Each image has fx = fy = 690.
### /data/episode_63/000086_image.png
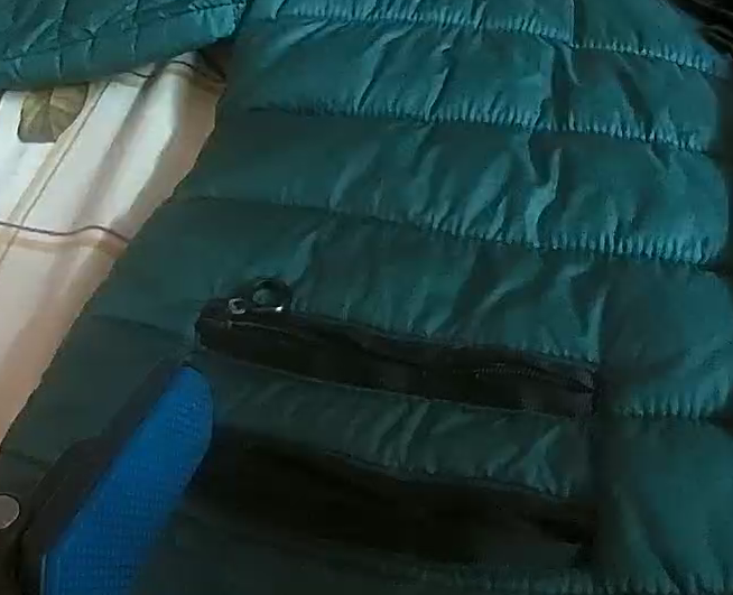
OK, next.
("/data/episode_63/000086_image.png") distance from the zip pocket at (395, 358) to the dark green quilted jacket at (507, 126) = 3.6in
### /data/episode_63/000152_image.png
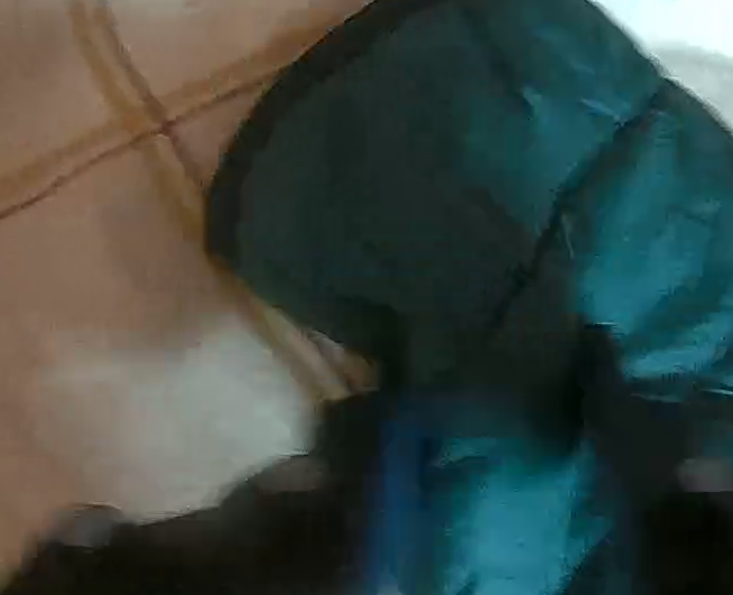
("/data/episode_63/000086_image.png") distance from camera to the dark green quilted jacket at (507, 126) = 8.9in
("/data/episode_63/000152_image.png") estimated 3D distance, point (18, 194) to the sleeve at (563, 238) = 4.4in
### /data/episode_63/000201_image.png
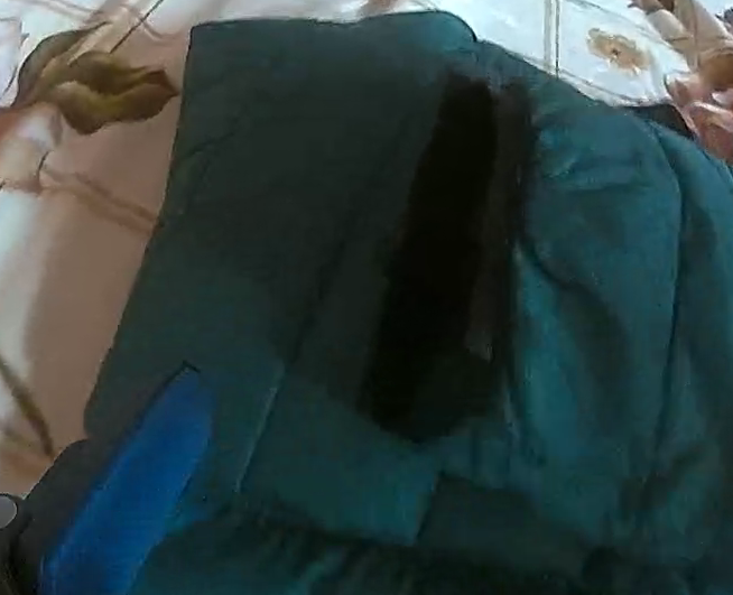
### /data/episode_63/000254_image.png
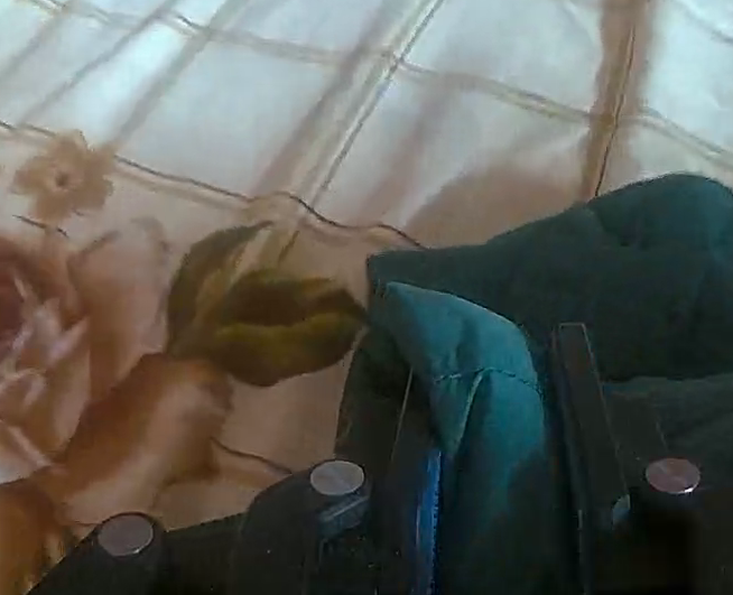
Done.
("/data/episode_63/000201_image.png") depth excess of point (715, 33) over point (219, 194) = 7.9in
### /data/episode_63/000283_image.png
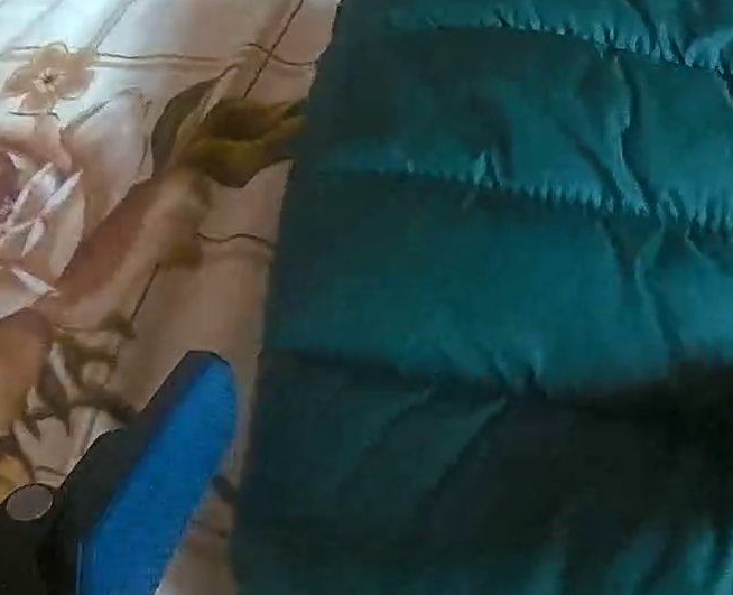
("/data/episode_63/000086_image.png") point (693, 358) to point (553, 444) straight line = 1.8in
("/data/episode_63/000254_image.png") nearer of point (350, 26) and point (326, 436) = point (326, 436)
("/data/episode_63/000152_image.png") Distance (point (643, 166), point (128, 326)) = 4.2in
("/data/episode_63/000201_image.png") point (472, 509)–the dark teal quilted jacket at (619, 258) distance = 3.1in
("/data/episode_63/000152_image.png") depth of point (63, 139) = 5.4in
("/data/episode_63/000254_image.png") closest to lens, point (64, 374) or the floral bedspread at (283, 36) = point (64, 374)
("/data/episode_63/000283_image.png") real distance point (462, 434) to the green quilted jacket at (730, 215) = 2.6in
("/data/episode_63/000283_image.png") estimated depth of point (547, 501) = 4.4in
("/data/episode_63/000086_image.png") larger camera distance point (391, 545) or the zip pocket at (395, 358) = the zip pocket at (395, 358)
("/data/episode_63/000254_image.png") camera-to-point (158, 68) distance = 13.0in
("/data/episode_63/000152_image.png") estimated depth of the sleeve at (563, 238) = 4.8in
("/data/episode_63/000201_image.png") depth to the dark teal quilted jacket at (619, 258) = 7.0in
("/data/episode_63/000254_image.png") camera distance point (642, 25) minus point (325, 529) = 9.0in
